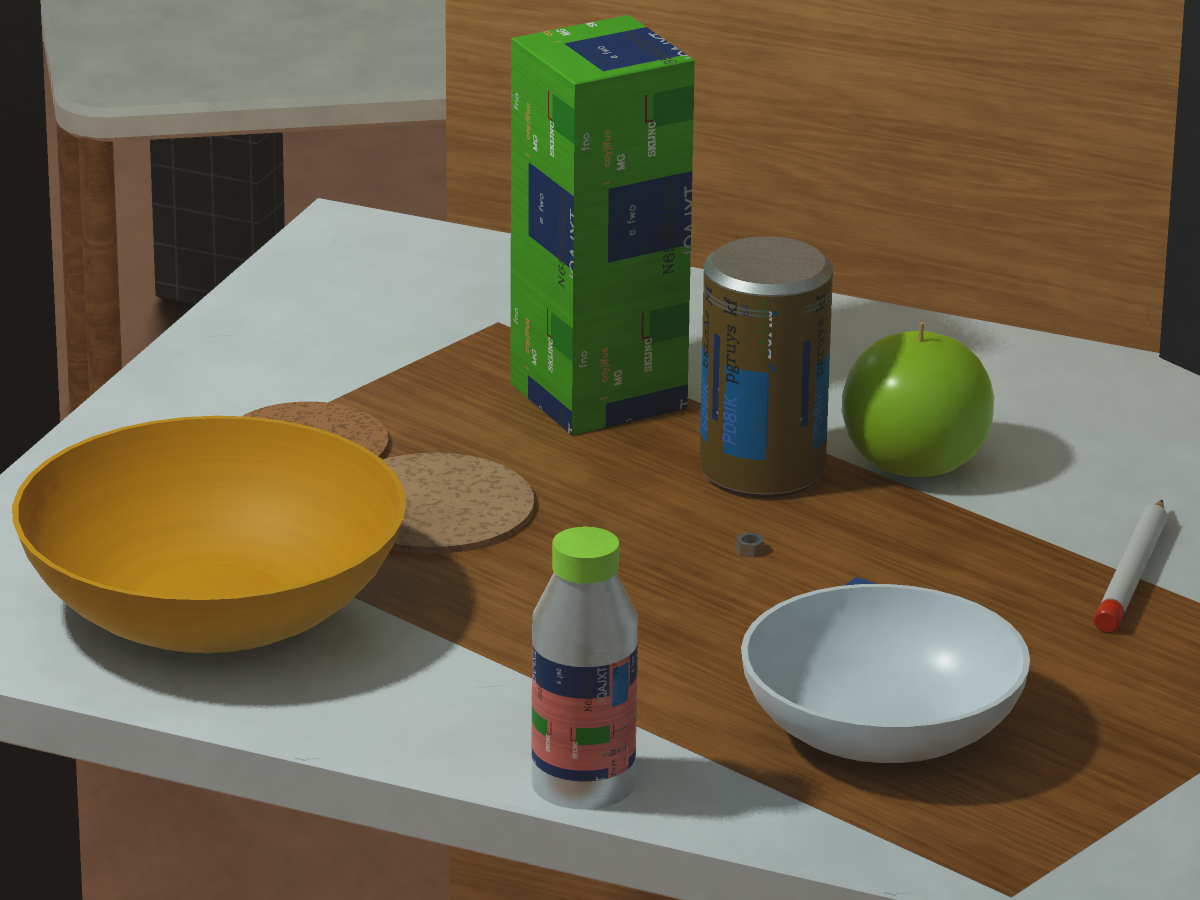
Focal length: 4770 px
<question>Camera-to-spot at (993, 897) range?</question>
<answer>Around 7.0 ft</answer>
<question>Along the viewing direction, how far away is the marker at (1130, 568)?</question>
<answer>Around 7.8 ft</answer>
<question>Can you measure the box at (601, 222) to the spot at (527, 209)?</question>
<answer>Around 0.2 ft</answer>
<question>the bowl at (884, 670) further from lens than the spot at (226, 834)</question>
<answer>Nope</answer>
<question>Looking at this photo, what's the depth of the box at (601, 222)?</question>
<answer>Around 8.1 ft</answer>
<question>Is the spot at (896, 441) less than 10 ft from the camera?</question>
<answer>Yep</answer>
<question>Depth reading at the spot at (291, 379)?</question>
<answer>Around 8.5 ft</answer>
